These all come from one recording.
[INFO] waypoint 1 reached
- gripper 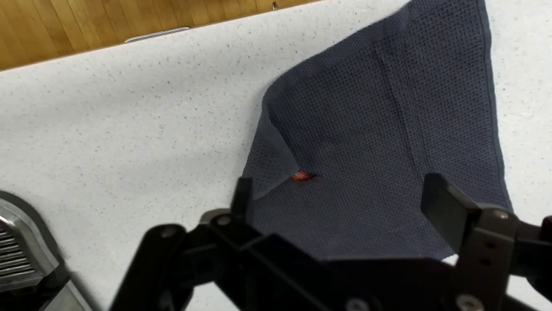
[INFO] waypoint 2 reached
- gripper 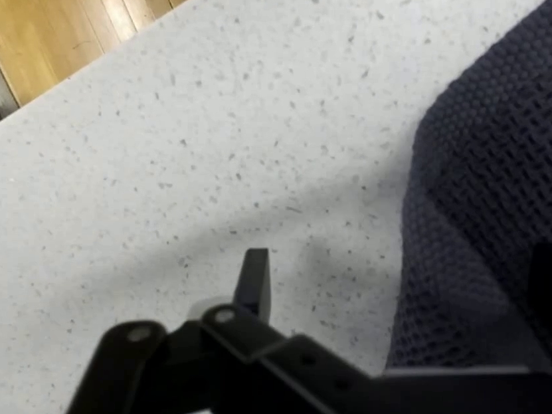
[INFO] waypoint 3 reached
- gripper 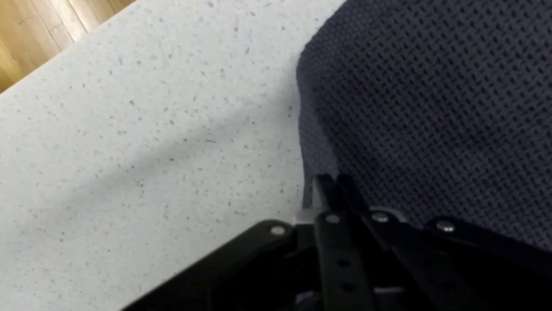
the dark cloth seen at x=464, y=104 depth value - 7.6 inches
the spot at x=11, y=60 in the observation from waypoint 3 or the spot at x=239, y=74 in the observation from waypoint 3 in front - the spot at x=239, y=74 in the observation from waypoint 3
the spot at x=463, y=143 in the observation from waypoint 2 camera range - 6.1 inches
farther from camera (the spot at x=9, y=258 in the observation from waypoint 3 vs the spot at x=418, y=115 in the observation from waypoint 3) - the spot at x=9, y=258 in the observation from waypoint 3
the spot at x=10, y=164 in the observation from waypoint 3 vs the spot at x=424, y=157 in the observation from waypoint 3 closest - the spot at x=424, y=157 in the observation from waypoint 3
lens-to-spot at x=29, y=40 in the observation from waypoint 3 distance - 49.1 inches
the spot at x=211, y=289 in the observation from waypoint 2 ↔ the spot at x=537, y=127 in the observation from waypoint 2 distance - 5.8 inches
